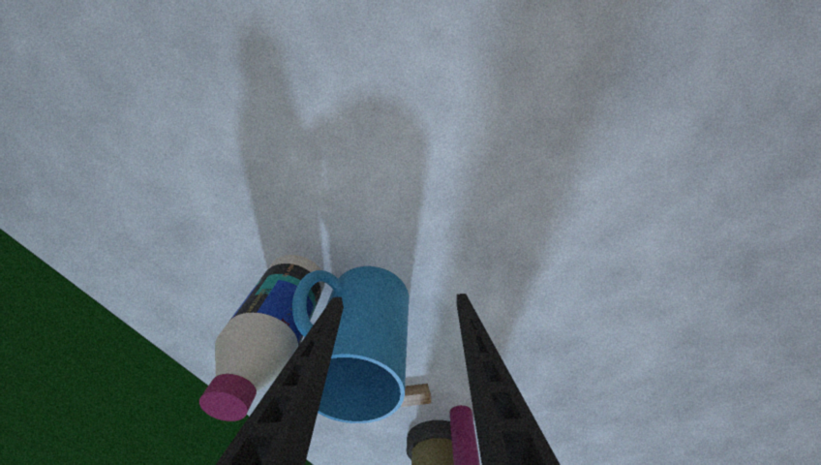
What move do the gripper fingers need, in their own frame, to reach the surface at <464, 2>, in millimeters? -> Right by 40 millimetres, up by 134 millimetres, forward by 143 millimetres
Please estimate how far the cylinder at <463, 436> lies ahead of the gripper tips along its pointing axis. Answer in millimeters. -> 112 millimetres
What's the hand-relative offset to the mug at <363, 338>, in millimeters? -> Left by 30 millimetres, down by 81 millimetres, forward by 56 millimetres
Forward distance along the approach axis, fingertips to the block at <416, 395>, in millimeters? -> 138 millimetres
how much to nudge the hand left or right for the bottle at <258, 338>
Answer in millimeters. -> Left by 102 millimetres
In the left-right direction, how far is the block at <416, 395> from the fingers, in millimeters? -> Right by 11 millimetres
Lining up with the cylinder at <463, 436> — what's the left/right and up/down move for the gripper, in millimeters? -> Right by 67 millimetres, down by 296 millimetres
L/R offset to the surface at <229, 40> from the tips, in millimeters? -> Left by 125 millimetres
